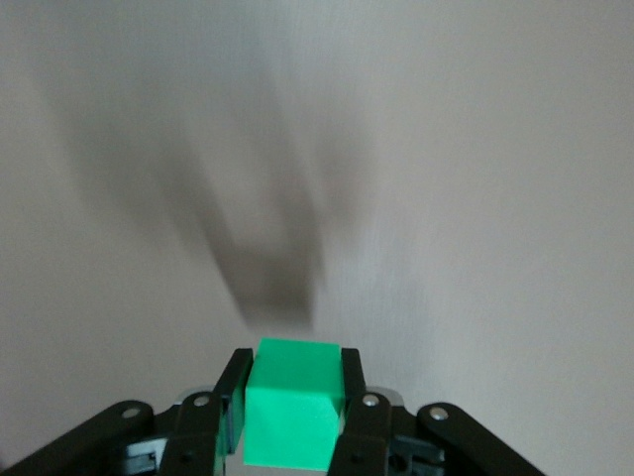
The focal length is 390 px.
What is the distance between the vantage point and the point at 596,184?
174 mm

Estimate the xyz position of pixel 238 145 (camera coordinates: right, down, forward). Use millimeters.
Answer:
(-36, -42, 168)

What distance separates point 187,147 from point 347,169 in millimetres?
71

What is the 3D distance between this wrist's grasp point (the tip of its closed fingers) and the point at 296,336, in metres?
0.03

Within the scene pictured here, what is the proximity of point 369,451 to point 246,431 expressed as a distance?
64 millimetres

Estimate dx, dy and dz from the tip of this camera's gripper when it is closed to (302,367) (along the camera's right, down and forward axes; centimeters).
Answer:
(0.4, -1.5, -1.8)

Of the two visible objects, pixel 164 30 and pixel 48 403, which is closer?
pixel 164 30

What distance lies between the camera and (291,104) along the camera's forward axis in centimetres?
16.4

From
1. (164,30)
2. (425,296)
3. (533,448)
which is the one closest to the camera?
(164,30)

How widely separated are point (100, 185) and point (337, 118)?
0.11 m

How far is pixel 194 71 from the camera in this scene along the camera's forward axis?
161 mm

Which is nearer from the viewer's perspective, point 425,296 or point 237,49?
point 237,49

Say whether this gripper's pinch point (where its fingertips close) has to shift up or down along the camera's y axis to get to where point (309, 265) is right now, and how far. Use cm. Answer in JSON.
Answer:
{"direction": "up", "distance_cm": 5.1}

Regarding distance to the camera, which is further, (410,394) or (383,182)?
(410,394)

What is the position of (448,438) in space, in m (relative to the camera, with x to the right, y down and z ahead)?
(0.033, 0.051, 0.098)

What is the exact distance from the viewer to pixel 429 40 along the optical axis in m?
0.16

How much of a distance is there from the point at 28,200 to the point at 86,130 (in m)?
0.04

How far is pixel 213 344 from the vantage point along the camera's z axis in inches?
7.46

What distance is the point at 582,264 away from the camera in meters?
0.18

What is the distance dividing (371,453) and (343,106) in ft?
0.43

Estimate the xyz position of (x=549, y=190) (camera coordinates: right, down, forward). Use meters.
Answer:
(0.104, -0.023, 0.174)

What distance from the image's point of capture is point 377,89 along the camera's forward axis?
16.2cm

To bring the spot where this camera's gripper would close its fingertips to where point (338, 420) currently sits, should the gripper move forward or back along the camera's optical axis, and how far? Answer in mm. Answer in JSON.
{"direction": "back", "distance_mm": 31}

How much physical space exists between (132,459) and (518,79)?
19.7 centimetres

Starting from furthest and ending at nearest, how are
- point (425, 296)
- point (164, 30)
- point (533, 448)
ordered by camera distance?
point (533, 448) → point (425, 296) → point (164, 30)

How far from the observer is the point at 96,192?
172 mm

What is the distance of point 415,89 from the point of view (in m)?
0.16
